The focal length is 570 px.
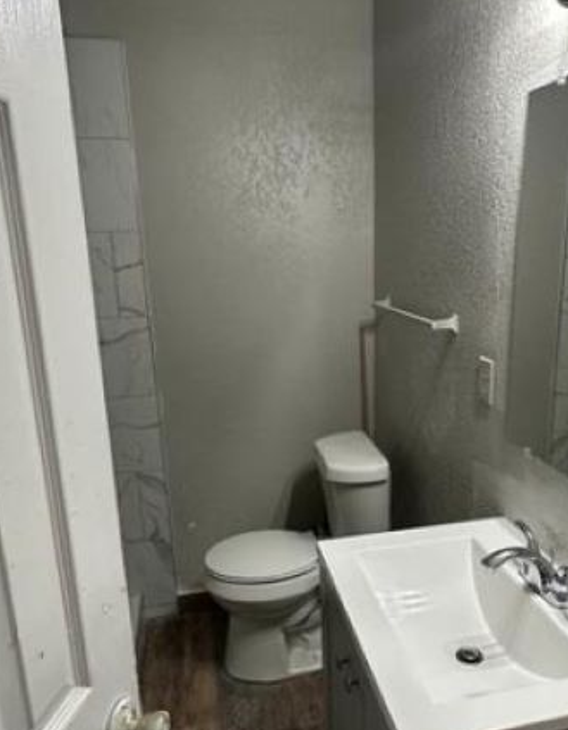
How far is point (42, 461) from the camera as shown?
0.60 meters

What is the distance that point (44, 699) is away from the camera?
0.60 m

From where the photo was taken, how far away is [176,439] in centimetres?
242

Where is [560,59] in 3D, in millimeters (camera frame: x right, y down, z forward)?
(563, -615, 1107)

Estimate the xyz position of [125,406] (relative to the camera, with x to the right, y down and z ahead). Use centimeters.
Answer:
(-60, 17, 228)

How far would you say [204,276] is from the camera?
230cm

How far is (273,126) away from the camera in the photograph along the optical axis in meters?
2.21

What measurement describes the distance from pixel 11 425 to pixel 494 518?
1.22m

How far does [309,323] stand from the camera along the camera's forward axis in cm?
239

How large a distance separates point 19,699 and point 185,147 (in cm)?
198

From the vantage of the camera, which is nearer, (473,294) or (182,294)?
(473,294)

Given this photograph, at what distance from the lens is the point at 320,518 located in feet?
8.41

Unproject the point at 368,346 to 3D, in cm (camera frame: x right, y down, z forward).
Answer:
(38, -8, 243)

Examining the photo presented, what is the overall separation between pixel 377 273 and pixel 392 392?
0.51 meters

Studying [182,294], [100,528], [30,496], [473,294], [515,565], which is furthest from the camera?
[182,294]

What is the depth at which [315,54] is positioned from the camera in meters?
2.18

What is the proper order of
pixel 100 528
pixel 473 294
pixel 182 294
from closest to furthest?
1. pixel 100 528
2. pixel 473 294
3. pixel 182 294

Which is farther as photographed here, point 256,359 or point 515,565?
point 256,359

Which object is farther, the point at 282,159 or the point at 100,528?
the point at 282,159

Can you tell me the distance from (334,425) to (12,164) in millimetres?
2037

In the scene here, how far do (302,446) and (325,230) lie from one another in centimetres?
92

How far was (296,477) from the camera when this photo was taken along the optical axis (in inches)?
98.9

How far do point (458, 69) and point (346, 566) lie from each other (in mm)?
1318
